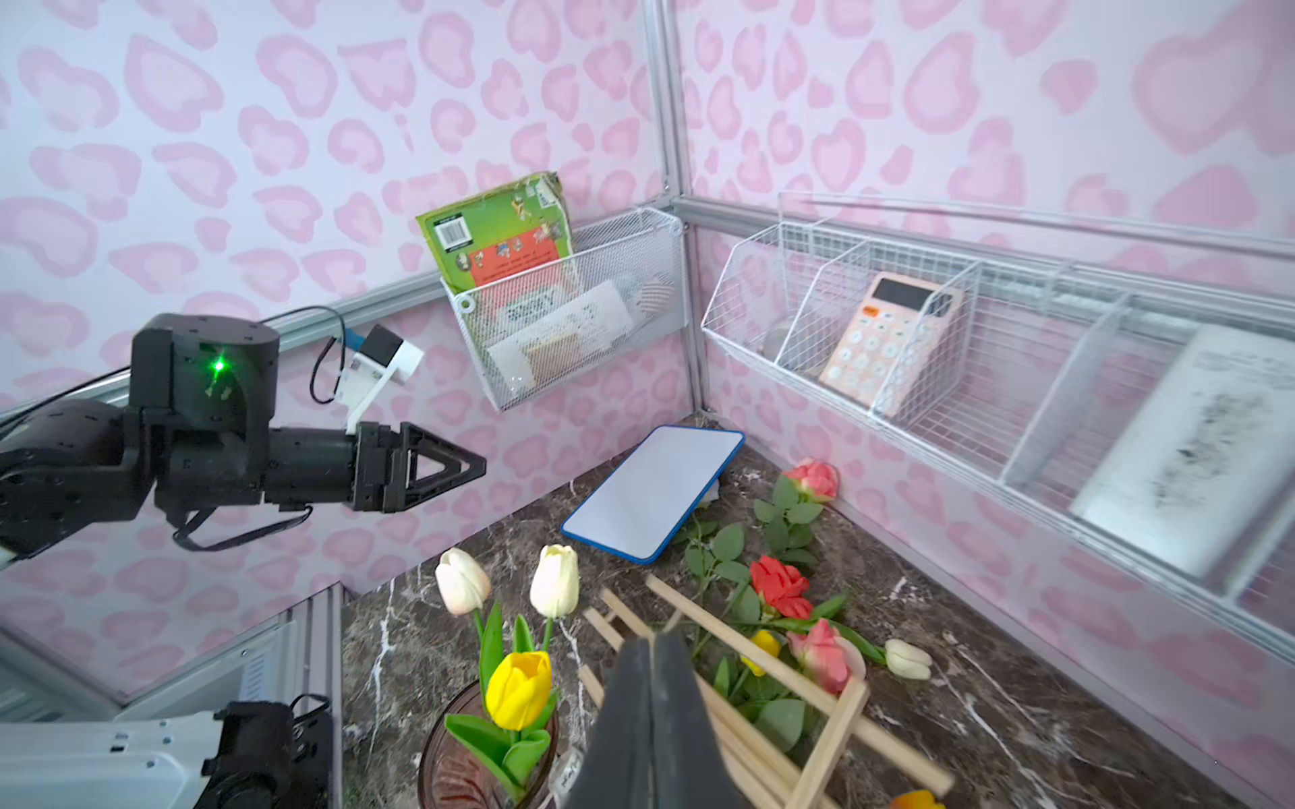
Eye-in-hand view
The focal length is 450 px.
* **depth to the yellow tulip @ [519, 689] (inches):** 9.5
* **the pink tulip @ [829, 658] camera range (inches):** 19.2
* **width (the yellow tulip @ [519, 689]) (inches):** 1.3
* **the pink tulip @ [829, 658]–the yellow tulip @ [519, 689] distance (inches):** 15.0
